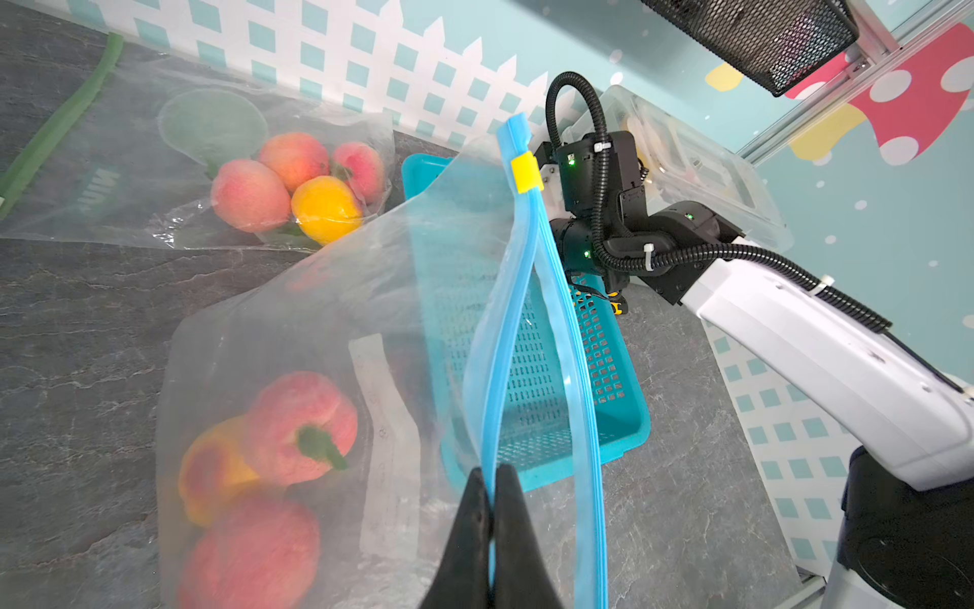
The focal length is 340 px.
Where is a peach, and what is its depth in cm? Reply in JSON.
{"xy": [248, 193], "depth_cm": 34.2}
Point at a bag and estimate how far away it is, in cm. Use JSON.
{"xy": [164, 125], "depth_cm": 38.4}
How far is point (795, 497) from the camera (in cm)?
62.2
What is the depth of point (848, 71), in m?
0.616
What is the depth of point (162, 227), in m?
0.343
